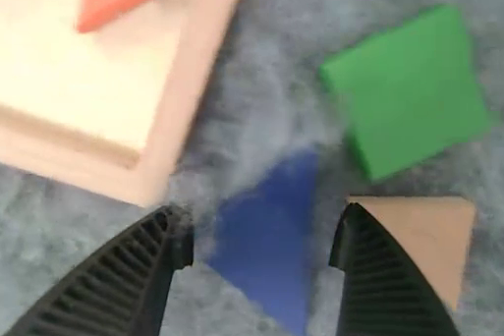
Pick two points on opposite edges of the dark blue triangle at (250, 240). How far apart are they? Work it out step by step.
Physical size ≈ 2.8 cm
Edges: (215, 238), (310, 244)
Size in the image = √((310 − 215)² + (244 − 238)²) = 95 px
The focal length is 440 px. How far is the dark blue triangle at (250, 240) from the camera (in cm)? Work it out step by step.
Depth = focal length × physical size ÷ size in the image = 440 × 2.8 ÷ 95 = 13.0 cm
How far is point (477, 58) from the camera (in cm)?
12.0
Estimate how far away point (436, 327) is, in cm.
8.2
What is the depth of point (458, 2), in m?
0.116
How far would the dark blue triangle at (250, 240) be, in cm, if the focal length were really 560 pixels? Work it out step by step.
Depth = focal length × physical size ÷ size in the image = 560 × 2.8 ÷ 95 = 16.5 cm
